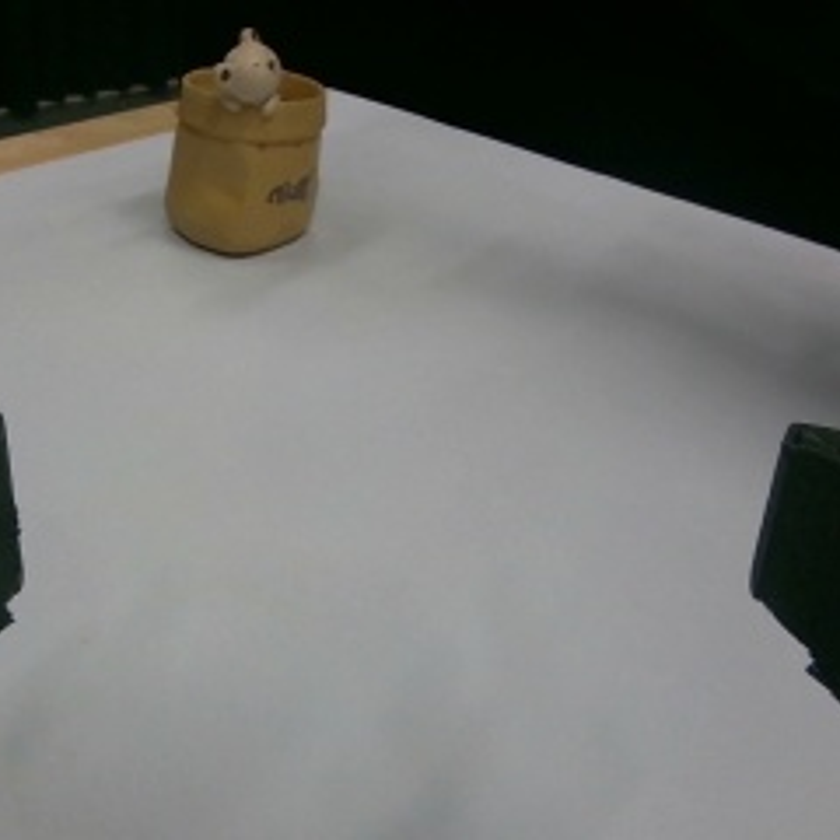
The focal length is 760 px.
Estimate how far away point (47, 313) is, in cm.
33.8
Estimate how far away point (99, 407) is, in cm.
29.0
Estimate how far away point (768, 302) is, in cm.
43.4
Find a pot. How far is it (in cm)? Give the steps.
Position in the image: (250, 159)
Endpoints: (177, 134), (319, 152)
Size in the image = sqrt((319 - 177)^2 + (152 - 134)^2) = 143 px
Physical size: about 7.4 cm
Depth = focal length * physical size / size in the image = 760 * 7.4 / 143 = 39.3 cm
